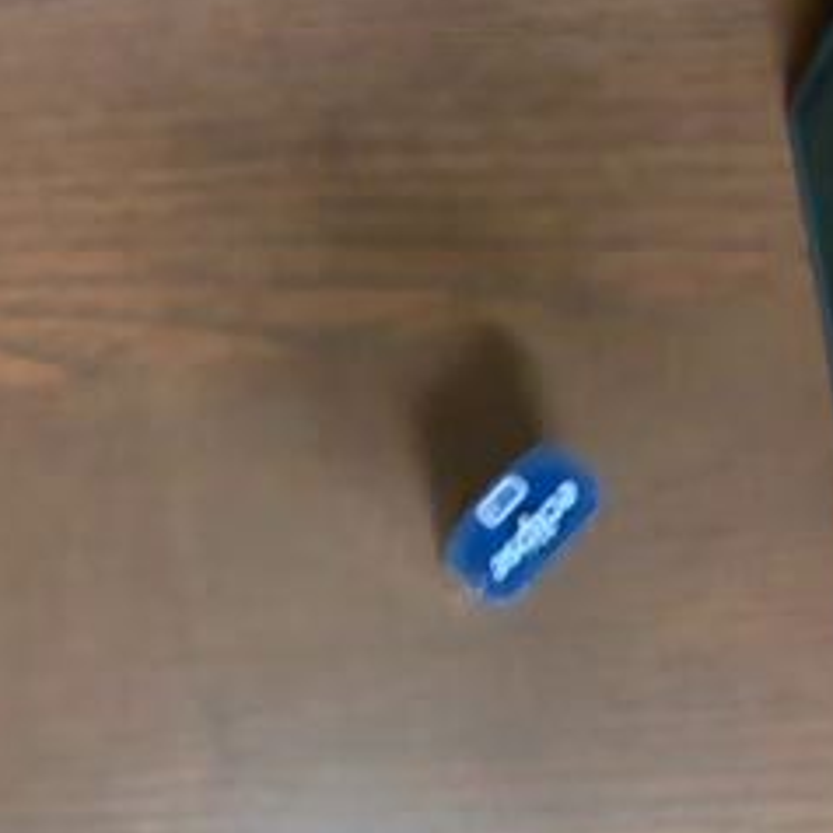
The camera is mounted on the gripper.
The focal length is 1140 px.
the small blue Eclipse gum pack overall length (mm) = 39
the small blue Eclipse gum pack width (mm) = 22
